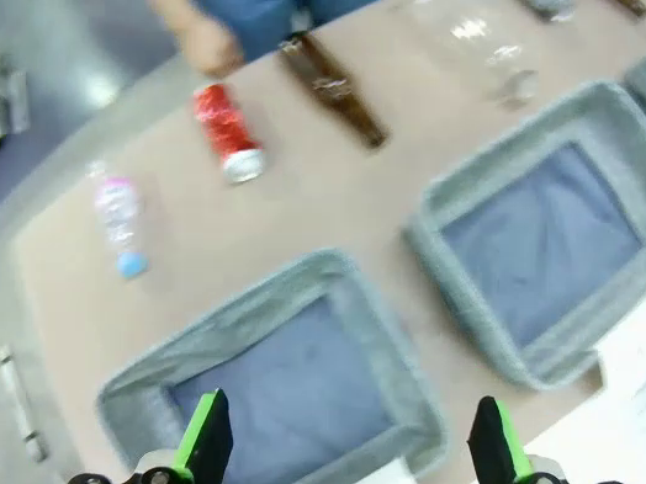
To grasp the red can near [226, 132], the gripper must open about 4.8 cm.
